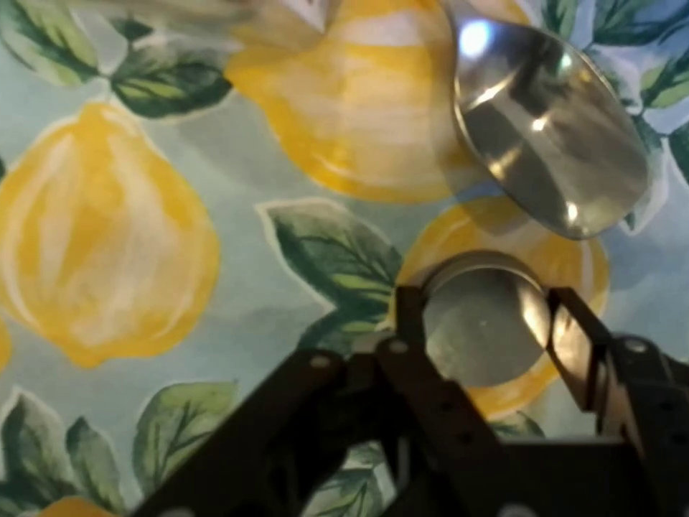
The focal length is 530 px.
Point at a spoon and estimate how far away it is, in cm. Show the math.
Position in the image: (545, 126)
Endpoints: (475, 156), (589, 61)
Apparent size = sqrt((589 - 475)^2 + (156 - 61)^2) = 148 px
True size: about 3.6 cm
Distance from the camera = focal length * true size / apparent size = 530 * 3.6 / 148 = 12.9 cm
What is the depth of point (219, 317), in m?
0.170
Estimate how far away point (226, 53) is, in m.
0.146
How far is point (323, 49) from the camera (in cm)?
14.6
